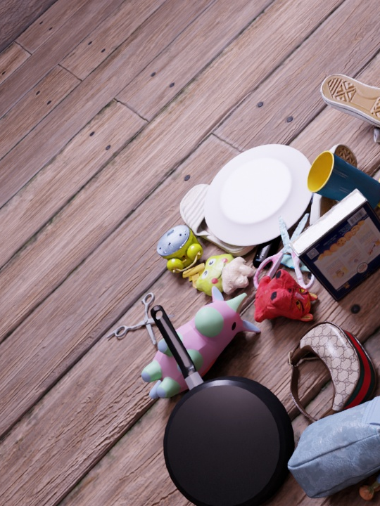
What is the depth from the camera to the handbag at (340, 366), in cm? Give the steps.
Edges: (313, 326), (344, 410)
Real size across the line of sight ≈ 14.0 cm
Size in pixels = √((344 − 313)² + (410 − 326)²) = 90 px
Focal length ≈ 650 px
Depth = focal length × real size / size in pixels = 650 × 14.0 / 90 = 101.1 cm
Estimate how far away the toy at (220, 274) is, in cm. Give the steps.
Edges: (200, 274), (253, 274)
Real size across the line of sight ≈ 10.3 cm
Size in pixels = 253 − 200 = 53 px
Depth = focal length × real size / size in pixels = 650 × 10.3 / 53 = 126.3 cm
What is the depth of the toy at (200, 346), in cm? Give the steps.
Edges: (141, 377), (246, 294)
Real size across the line of sight ≈ 23.6 cm
Size in pixels = √((246 − 141)² + (377 − 294)²) = 134 px
Depth = focal length × real size / size in pixels = 650 × 23.6 / 134 = 114.5 cm
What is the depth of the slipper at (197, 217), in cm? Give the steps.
Edges: (190, 189), (241, 256)
Real size across the line of sight ≈ 17.6 cm
Size in pixels = √((241 − 190)² + (256 − 189)²) = 84 px
Depth = focal length × real size / size in pixels = 650 × 17.6 / 84 = 136.2 cm
